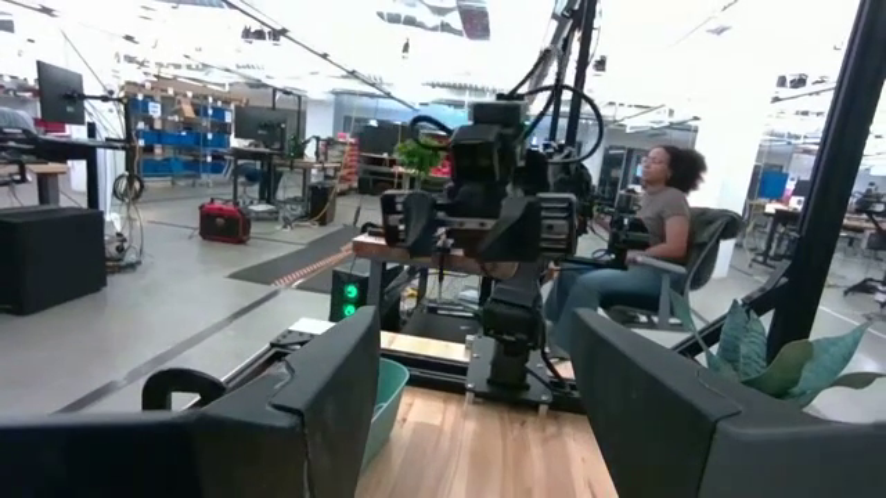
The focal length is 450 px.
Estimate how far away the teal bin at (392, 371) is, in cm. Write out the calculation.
Physical size: about 10.4 cm
Opposite edges: (380, 451), (395, 363)
Apparent size = sqrt((395 - 380)^2 + (451 - 363)^2) = 89 px
Distance = focal length * physical size / apparent size = 450 * 10.4 / 89 = 52.6 cm
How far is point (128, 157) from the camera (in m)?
3.633
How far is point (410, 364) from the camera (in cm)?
71.1
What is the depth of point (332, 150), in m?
5.344
